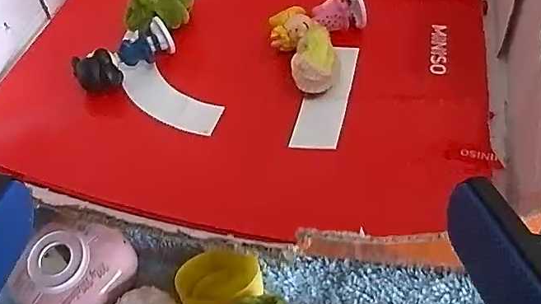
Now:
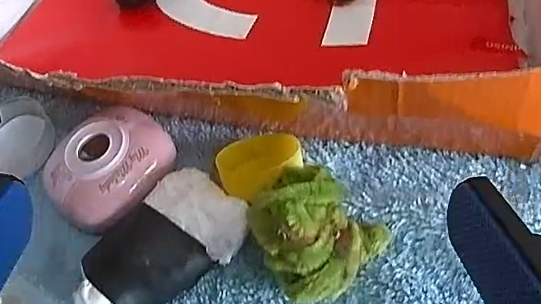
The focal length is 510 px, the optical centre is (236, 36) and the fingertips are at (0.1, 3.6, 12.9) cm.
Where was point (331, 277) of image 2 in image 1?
out of view
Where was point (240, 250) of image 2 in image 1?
out of view
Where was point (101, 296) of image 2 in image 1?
out of view
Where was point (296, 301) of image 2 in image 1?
out of view
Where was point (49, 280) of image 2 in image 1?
out of view
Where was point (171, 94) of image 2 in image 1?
[128, 216]
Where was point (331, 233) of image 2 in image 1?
out of view
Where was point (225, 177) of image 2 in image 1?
[184, 296]
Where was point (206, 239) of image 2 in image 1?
out of view
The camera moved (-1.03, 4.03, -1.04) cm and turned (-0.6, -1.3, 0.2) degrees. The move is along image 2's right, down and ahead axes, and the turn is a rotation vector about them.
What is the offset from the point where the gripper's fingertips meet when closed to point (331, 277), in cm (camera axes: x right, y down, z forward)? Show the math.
Same point in image 1: out of view, so can't triangulate
Depth by eye ~ 13.0 cm
Right of the camera ~ 2.7 cm
Down from the camera ~ 6.8 cm
From the fingertips = (right, down, depth) - fingertips = (2.7, 6.8, 13.0) - (0.1, 3.6, 12.9) = (2.6, 3.2, 0.1) cm
Would the fingertips close on that exact spot? no
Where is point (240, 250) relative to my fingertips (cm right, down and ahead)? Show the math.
Same point in image 1: out of view, so can't triangulate
Depth by eye ~ 16.3 cm
Right of the camera ~ 0.2 cm
Down from the camera ~ 7.3 cm
From the fingertips = (right, down, depth) - fingertips = (0.2, 7.3, 16.3) - (0.1, 3.6, 12.9) = (0.1, 3.7, 3.4) cm
Would the fingertips close on that exact spot? no
